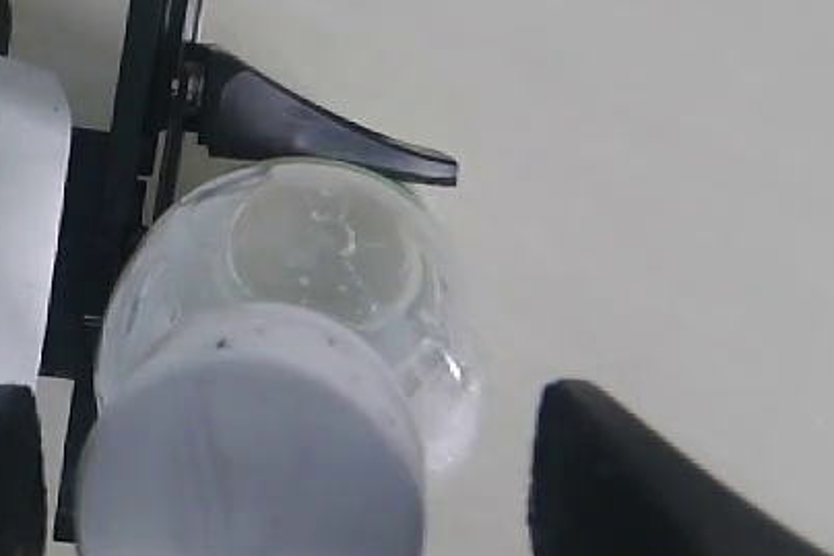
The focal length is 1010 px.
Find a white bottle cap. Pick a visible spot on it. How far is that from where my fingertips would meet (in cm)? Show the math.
Where the fingertips would meet: pixel (293, 459), depth ≈ 12.0 cm
White bottle cap: pixel (252, 488), depth ≈ 10.9 cm
Ahead = object depth − fingertip depth = 10.9 − 12.0 = -1.1 cm
Right of the fingertips ≈ -0.4 cm
Down from the fingertips ≈ 0.0 cm
Straight-line distance = √(ahead² + right² + down²) = √((-1.1)² + (-0.4)² + 0.0²) = 1.2 cm
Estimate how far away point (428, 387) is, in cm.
16.9
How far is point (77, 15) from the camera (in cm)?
34.1
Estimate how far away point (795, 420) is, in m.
0.33
